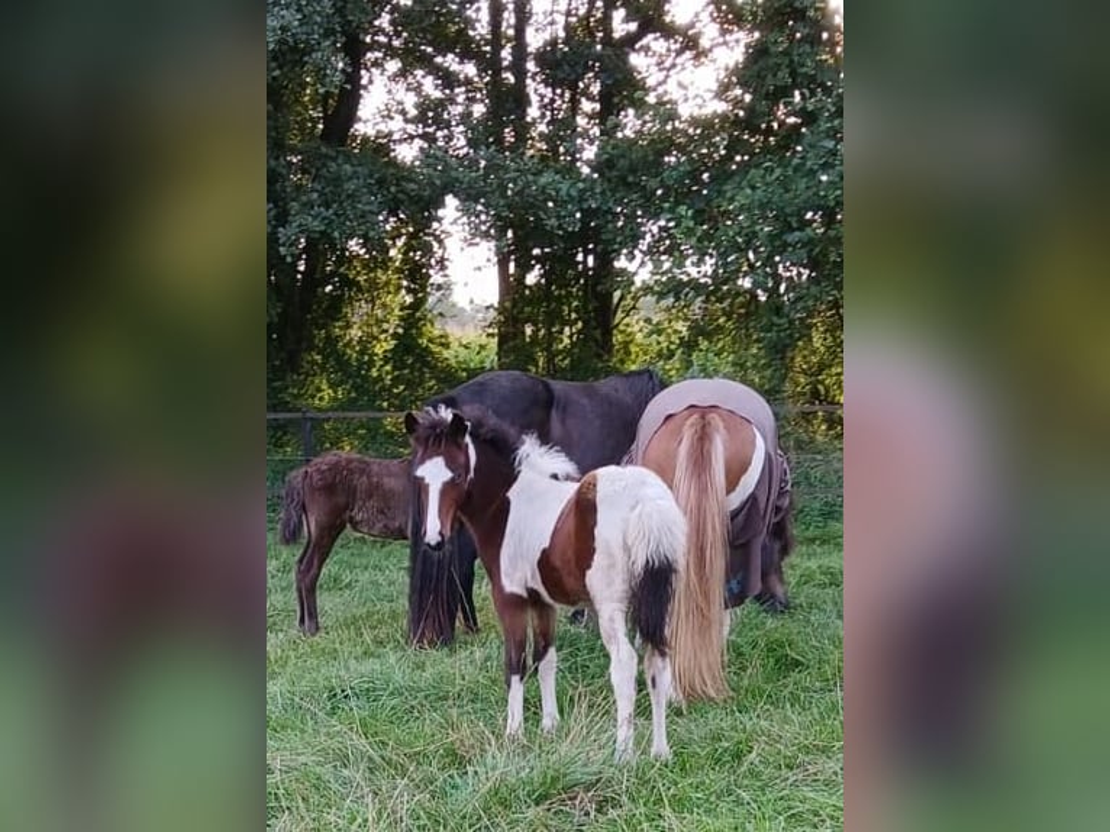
Let me know the depth of the black horse at 554,422. Reply in plain English.
Answer:
About 4.20 m from the camera.
From this vantage point, how far off is the horse with blond mane at 719,515? Reply in plain English.
Answer:
I'd estimate 4.12 m.
What's the z-distance of the surface at 287,64 from the camera? Reply in plain English.
Answer:
4.04 m or so.
Check whether the distance from the camera to the surface at 281,426 exceeds 5.8 m. Return a boolean.
Answer:
False
depth of the surface at 618,686
Reply in plain English.
Answer:
About 4.03 m from the camera.
Camera distance of the surface at 786,581? Reply in plain English.
Answer:
It's about 4.09 m away.
